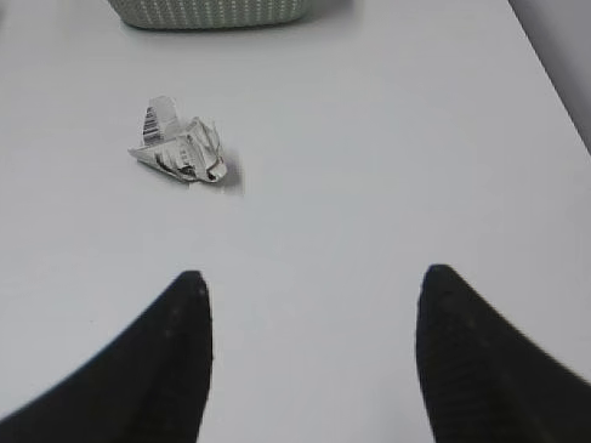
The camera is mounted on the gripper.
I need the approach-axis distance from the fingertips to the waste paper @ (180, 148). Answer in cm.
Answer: 29.7
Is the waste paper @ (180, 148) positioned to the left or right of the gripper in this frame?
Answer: left
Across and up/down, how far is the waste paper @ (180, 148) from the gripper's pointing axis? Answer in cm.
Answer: left: 9.2, down: 7.3
